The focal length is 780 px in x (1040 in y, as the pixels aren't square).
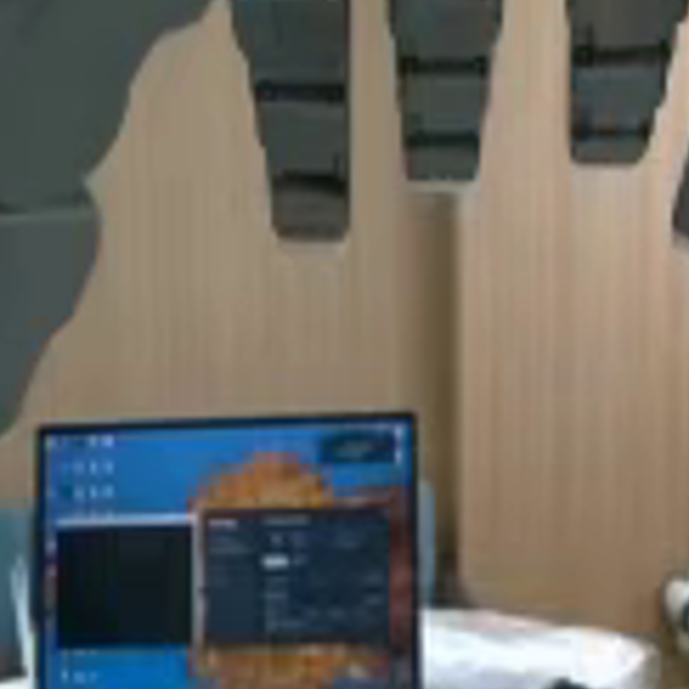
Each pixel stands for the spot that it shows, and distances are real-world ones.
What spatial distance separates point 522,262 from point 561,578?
846mm

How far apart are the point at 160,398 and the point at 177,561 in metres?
1.78

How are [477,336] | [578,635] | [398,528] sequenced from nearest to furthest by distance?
[398,528] < [578,635] < [477,336]

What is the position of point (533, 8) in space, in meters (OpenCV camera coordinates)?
(0.650, -0.862, 2.702)

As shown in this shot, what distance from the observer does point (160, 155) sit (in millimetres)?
2859

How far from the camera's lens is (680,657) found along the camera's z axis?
267.5cm

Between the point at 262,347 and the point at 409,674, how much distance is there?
188.8 cm

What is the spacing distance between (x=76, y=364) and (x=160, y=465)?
182.1 centimetres

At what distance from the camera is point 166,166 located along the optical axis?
2.86 metres

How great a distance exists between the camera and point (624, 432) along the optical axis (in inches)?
105.83

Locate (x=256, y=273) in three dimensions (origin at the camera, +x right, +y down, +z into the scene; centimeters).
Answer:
(-31.4, -18.7, 287.5)

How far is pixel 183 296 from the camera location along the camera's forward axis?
9.354ft

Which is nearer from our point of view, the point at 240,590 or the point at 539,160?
the point at 240,590

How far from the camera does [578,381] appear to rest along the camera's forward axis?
2.67m

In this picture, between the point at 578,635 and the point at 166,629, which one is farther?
the point at 578,635

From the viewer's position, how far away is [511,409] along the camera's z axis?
2653 millimetres

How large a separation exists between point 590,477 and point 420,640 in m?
1.78

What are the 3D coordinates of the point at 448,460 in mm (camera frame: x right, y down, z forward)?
(395, 331, 2891)

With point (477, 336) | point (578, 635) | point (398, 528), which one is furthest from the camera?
point (477, 336)

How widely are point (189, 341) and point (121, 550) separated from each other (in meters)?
1.77

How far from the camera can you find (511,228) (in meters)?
2.68

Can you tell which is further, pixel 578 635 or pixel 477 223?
pixel 477 223

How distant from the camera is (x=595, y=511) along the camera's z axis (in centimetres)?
266.3
